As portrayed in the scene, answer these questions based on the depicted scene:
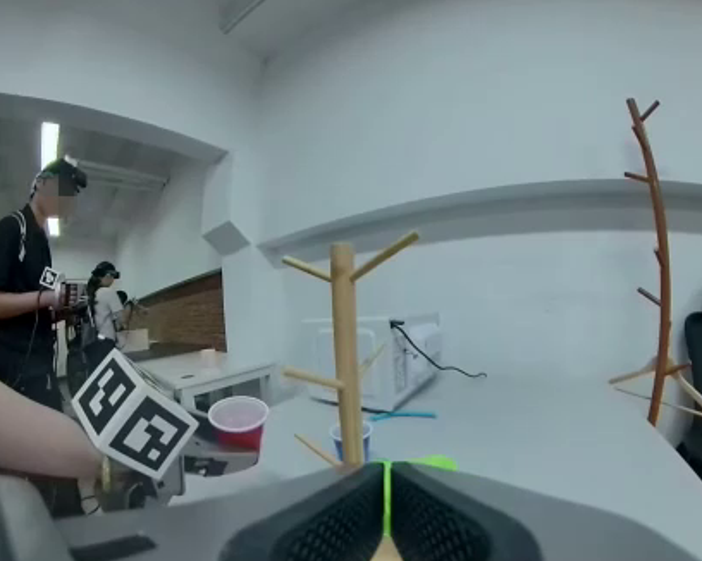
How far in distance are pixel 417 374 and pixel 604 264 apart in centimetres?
86.0

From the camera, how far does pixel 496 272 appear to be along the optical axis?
98.7cm

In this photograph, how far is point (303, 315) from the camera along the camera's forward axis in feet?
5.234

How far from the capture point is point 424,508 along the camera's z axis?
0.213 feet

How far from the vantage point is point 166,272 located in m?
2.828

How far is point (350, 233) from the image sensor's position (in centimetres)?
144.6

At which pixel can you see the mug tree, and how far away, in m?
(344, 346), 0.211 m

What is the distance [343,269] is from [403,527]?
0.182 metres

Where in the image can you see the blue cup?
[367,434]

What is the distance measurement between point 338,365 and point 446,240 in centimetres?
105.2

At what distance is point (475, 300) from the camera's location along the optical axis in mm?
1022

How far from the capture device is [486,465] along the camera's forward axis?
0.332m

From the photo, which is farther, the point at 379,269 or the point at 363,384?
the point at 379,269

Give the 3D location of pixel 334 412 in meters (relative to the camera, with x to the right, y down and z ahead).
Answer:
(-0.052, 0.359, 0.653)

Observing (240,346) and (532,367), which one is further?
(240,346)

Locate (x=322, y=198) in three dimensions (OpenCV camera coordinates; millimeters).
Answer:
(-154, -439, 1404)

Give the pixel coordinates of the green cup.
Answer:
(429, 460)

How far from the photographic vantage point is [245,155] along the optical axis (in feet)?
5.744

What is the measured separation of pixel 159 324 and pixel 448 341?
3.836m

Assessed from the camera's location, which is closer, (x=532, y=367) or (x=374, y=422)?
(x=374, y=422)
